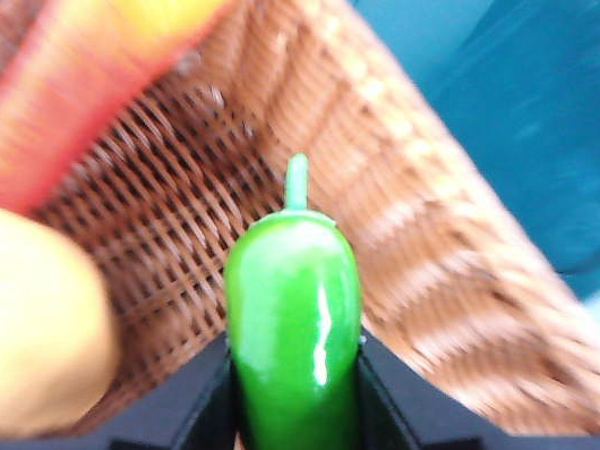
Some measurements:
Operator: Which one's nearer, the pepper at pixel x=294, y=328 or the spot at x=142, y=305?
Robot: the pepper at pixel x=294, y=328
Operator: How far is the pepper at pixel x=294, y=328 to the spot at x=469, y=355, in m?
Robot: ~0.099 metres
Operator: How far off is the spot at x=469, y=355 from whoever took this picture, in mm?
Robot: It's roughly 167 millimetres from the lens.
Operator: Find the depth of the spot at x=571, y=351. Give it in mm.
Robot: About 144 millimetres from the camera.
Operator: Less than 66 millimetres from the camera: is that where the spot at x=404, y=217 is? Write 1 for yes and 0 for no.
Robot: 0
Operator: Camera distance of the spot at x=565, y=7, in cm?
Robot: Somewhere near 22.9 centimetres.
